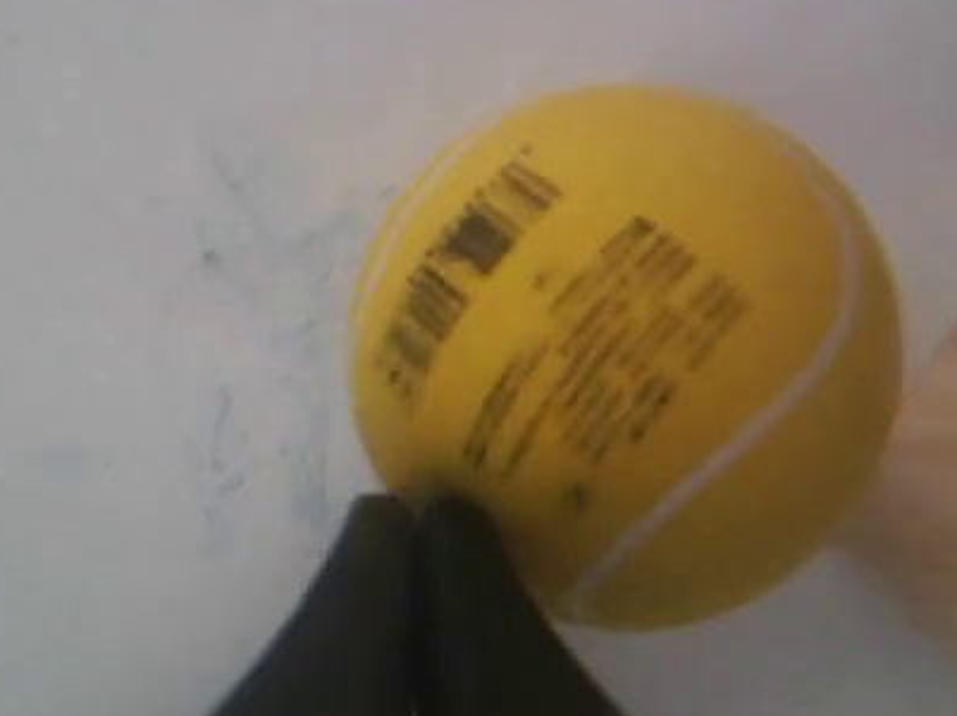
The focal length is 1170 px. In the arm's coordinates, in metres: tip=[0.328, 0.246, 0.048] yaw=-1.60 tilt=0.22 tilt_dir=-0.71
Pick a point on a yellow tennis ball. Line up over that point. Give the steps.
Yellow tennis ball: at (628, 340)
Spot straight below the gripper: (373, 465)
Error right in the picture ≈ 0.020 m
Error up in the picture ≈ 0.028 m
Picture right, in the arm's axes = (cos(yaw), sin(yaw)) = (cos(-1.60), sin(-1.60)) = (-0.029, -1.000)
Picture up, in the arm's axes = (-sin(yaw), cos(yaw)) = (1.000, -0.029)
Move = error right × picture right + error up × picture up = 0.020 × (-0.029, -1.000) + 0.028 × (1.000, -0.029) = (0.027, -0.021) m
New position = tip + move = (0.328, 0.246) + (0.027, -0.021) = (0.355, 0.225) m
Distance to move = √(0.027² + (-0.021)²) = 0.034 m
Lined up to begin with (within 0.02 m)? 0.034 ≥ 0.02, so no
